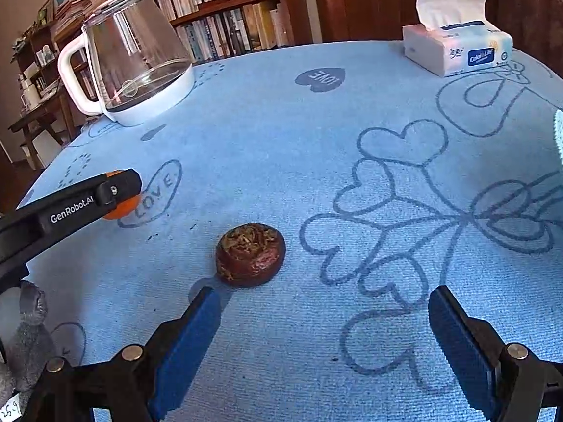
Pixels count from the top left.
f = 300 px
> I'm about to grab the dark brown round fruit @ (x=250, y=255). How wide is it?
Roughly 4.0 cm
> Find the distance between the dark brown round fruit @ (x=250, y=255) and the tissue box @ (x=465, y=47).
Roughly 33.0 cm
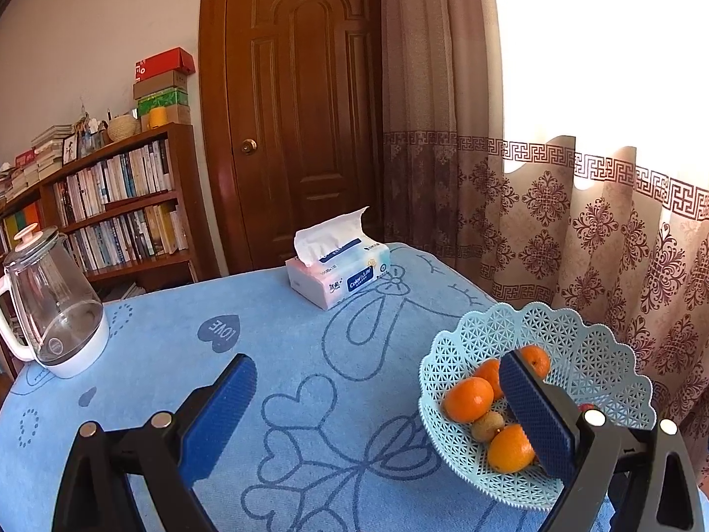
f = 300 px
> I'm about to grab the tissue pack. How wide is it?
Roughly 13.4 cm
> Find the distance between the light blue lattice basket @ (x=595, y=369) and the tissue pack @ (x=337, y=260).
Roughly 34.3 cm
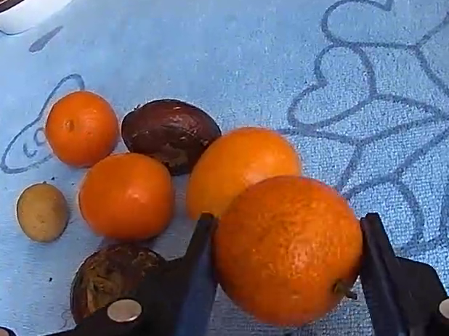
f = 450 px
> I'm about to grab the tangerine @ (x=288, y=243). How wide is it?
Roughly 3.6 cm
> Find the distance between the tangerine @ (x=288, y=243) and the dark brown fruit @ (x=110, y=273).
Roughly 8.1 cm
